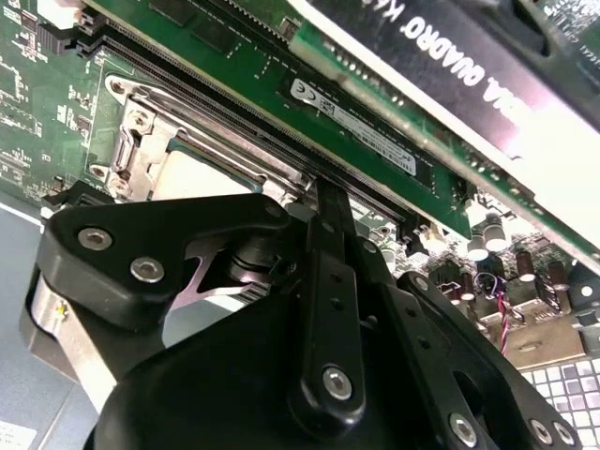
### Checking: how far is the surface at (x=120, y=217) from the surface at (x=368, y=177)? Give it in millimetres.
65

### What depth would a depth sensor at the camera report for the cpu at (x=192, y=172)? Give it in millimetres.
156

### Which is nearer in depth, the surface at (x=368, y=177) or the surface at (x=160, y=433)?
surface at (x=160, y=433)

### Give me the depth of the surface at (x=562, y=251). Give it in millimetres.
159

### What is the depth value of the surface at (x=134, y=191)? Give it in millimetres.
175

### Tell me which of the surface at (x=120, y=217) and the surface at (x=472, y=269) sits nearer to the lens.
surface at (x=120, y=217)

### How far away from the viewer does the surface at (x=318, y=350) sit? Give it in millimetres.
66

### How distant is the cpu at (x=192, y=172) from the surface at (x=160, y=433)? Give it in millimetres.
120

